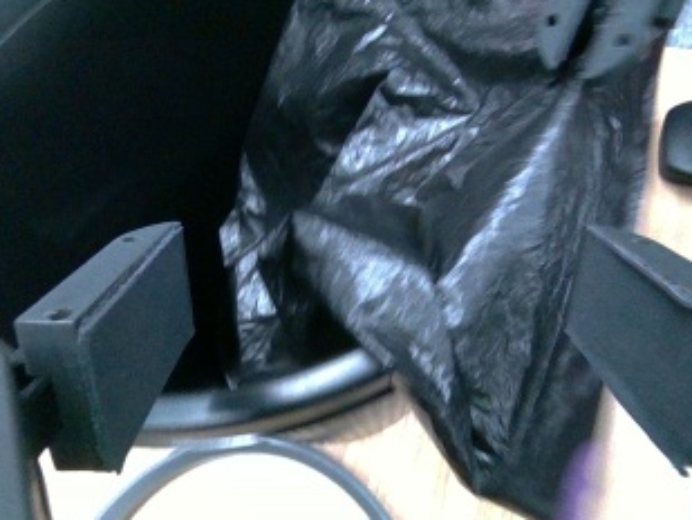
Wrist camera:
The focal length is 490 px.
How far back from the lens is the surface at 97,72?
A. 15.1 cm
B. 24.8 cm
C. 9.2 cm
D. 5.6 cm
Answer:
B
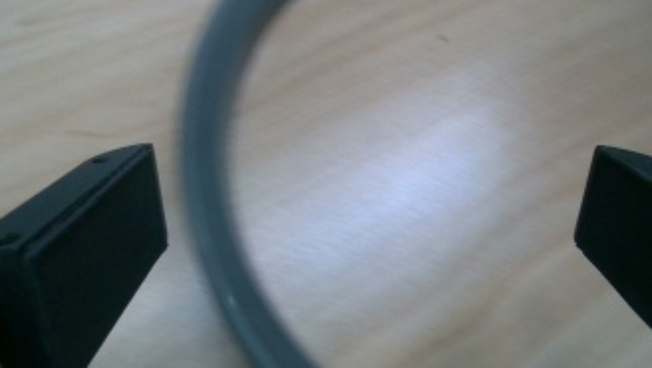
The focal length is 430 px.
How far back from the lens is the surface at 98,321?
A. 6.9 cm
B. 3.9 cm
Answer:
A
